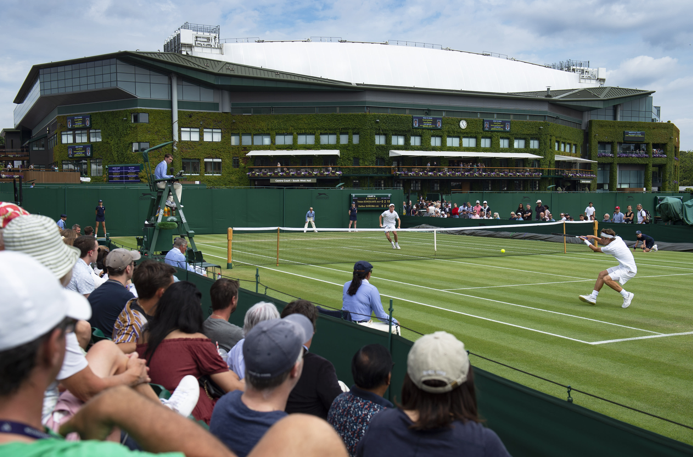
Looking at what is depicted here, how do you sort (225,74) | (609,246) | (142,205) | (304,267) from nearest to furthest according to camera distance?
1. (609,246)
2. (304,267)
3. (142,205)
4. (225,74)

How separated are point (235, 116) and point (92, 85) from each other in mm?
14442

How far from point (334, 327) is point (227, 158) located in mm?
55336

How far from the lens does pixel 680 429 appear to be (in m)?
6.29

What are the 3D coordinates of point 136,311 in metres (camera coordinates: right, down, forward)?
(-2.02, 0.80, 5.26)

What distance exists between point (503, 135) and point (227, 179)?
110ft

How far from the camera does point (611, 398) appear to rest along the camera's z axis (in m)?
7.17

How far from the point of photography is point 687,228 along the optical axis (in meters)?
26.1

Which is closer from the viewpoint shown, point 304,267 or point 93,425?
point 93,425

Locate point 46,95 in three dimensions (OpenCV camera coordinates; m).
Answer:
(-32.10, -14.24, 58.58)

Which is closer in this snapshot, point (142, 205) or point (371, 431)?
point (371, 431)

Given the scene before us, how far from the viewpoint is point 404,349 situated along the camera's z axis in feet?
18.7

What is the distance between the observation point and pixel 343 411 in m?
3.83

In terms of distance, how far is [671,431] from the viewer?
6200 mm

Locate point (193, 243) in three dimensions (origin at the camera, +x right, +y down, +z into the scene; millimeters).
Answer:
(-4459, 427, 15895)

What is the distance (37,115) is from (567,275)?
7562cm

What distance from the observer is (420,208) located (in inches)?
1913

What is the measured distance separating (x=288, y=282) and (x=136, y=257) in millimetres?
8814

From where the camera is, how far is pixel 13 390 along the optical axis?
5.22ft

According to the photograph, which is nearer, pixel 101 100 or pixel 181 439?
pixel 181 439

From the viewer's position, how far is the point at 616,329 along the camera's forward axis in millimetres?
10760

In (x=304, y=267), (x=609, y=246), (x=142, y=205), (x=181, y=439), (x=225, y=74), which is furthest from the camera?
(x=225, y=74)

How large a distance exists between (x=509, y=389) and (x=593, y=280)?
1384 cm
